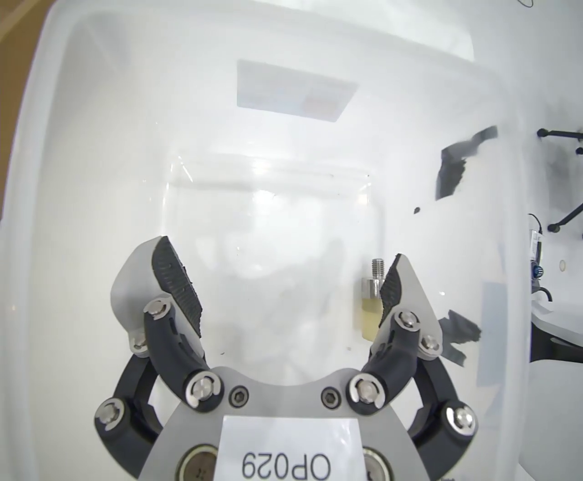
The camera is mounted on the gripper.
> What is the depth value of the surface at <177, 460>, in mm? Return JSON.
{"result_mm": 62}
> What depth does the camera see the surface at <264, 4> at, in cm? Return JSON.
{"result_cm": 17.6}
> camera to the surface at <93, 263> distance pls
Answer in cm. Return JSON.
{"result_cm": 14.9}
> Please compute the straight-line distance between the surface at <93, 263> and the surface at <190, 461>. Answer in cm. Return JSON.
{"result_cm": 14.7}
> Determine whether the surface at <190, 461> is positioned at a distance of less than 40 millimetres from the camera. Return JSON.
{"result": false}
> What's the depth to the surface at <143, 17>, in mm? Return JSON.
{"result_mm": 153}
